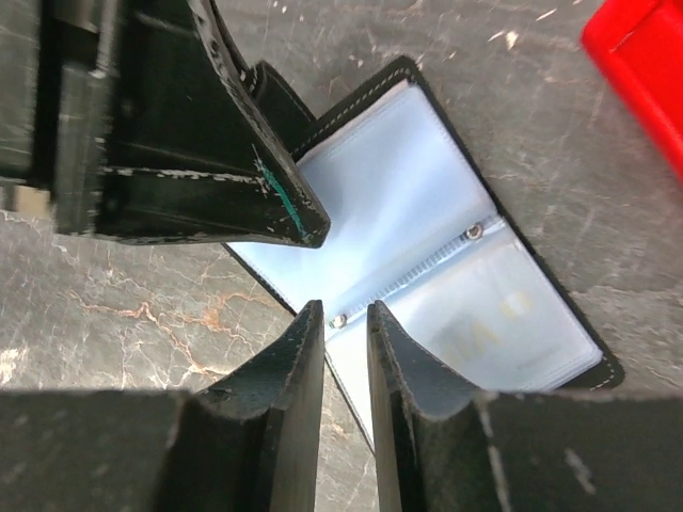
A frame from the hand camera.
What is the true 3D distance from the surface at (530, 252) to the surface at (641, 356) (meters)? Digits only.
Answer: 0.056
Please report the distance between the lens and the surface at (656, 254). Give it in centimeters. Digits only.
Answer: 17.4
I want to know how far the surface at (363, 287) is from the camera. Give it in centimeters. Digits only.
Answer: 19.5
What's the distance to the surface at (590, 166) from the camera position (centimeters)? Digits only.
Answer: 18.7
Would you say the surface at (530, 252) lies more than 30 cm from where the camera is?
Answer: no
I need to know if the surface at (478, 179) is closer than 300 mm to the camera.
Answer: yes
